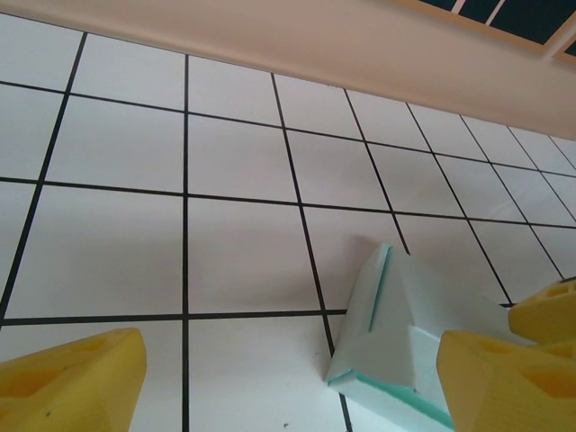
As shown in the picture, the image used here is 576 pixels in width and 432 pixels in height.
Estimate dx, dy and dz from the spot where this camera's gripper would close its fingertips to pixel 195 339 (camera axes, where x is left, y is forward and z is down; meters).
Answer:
(0.058, 0.130, 0.042)

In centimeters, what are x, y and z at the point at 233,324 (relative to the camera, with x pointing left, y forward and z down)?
(3.5, 23.7, 7.1)

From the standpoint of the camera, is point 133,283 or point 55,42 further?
point 55,42

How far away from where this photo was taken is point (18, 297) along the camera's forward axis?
0.204 m

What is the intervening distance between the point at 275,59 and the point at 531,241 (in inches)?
14.74

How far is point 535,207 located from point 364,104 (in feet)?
0.846

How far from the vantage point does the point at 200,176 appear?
300 millimetres

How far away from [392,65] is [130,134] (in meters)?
0.359

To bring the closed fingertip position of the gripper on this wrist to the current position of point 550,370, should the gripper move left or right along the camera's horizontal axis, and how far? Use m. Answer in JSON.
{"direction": "right", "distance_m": 0.052}

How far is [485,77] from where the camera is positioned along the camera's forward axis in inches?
20.60

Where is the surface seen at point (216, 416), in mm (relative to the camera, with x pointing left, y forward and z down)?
(40, 203, 114)

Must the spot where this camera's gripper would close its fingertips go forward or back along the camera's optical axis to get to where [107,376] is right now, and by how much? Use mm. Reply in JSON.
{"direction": "back", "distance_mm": 18}

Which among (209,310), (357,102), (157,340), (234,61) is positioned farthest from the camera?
(357,102)

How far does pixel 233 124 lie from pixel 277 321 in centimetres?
20.0

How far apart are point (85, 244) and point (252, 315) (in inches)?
4.78

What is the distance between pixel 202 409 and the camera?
0.664 ft

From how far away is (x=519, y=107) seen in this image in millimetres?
579

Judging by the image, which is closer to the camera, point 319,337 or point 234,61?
point 319,337

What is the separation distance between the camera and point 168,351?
0.214 m

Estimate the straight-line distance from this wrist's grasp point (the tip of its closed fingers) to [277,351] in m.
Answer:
0.153

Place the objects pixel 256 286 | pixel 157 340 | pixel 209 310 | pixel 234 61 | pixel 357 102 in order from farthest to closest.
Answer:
pixel 357 102, pixel 234 61, pixel 256 286, pixel 209 310, pixel 157 340

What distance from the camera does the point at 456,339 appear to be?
8.6 cm

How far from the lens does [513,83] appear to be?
0.539 m

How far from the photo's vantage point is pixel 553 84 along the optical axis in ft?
1.815

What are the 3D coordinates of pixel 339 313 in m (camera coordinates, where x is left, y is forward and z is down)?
(-0.040, 0.269, 0.072)

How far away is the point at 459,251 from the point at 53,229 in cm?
35.0

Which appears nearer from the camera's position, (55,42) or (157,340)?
(157,340)
